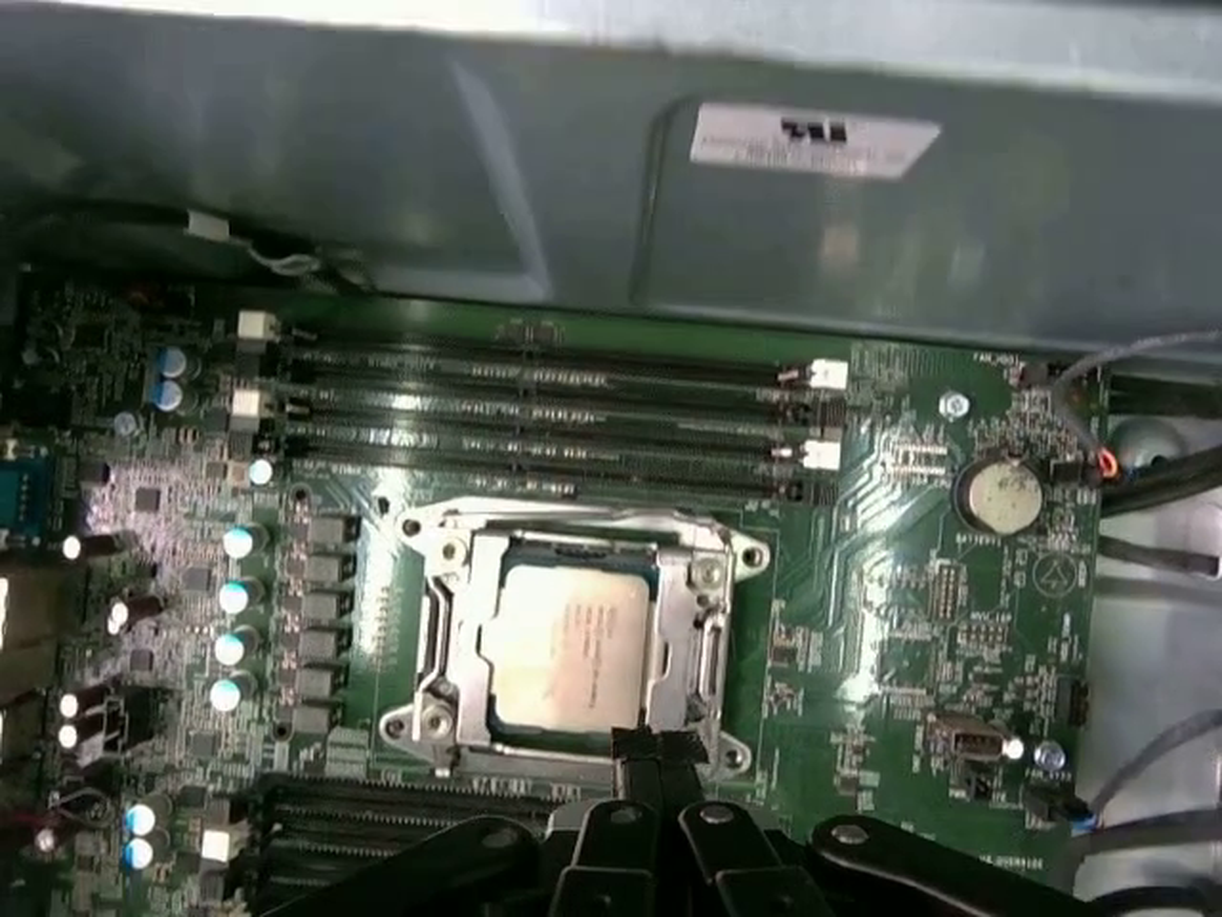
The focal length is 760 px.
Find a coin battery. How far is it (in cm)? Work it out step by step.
Location: (997, 495)
Endpoints: (951, 488), (1044, 502)
Apparent span = sqrt((1044 - 951)**2 + (502 - 488)**2) = 94 px
Real span ~ 2.4 cm
Depth = focal length * real span / apparent span = 760 * 2.4 / 94 = 19.4 cm
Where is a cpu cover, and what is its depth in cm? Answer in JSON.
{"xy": [445, 635], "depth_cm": 20.4}
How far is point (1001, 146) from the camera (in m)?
0.09
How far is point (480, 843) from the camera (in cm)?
10.9
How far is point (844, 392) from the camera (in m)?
0.21
